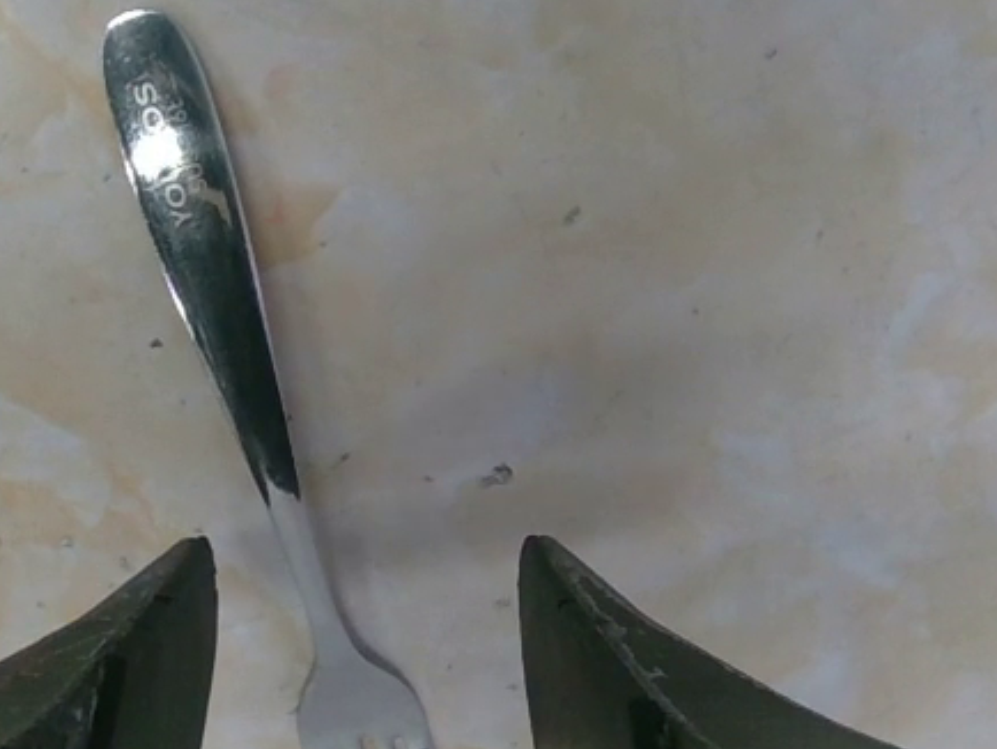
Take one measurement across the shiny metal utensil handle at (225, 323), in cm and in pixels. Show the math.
Actual size ≈ 10.7 cm
Edge pixels: (134, 13), (323, 655)
Size in the image = √((323 − 134)² + (655 − 13)²) = 669 px
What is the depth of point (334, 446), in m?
0.161
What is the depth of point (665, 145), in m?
0.146
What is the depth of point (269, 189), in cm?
14.2
